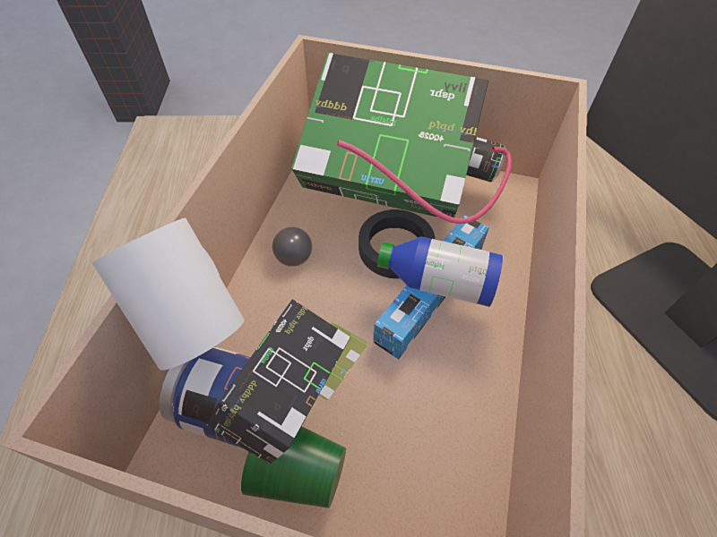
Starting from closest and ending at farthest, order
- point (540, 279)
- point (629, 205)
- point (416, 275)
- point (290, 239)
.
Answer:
point (416, 275) → point (540, 279) → point (290, 239) → point (629, 205)

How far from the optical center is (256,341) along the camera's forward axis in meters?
0.566

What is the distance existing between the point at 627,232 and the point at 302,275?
47.5 centimetres

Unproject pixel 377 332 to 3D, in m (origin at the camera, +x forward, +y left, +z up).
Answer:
(0.537, -0.022, -0.074)

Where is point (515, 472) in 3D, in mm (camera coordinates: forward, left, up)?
(463, -157, -203)

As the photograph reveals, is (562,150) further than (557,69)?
No

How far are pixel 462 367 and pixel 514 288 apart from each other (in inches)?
5.52

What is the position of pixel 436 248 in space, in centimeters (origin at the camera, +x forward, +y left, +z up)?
(51.5, -8.6, 2.2)

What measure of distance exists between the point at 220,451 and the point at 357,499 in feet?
0.499

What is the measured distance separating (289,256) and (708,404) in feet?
1.678

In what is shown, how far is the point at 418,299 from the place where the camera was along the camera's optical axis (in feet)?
1.796

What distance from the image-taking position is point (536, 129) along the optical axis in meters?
0.672

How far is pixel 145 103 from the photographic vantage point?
5.734 feet

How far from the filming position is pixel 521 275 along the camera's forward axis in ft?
2.054

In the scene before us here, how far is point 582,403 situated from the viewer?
35.1 cm

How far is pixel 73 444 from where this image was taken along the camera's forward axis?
391mm

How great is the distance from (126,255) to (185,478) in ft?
0.819

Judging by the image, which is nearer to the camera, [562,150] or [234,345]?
[234,345]

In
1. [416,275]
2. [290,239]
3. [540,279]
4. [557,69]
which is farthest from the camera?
[557,69]

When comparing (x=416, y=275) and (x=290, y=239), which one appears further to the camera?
(x=290, y=239)

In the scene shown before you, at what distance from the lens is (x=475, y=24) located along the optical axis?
2285mm

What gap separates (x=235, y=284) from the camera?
61.5 cm

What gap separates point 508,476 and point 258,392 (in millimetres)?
281
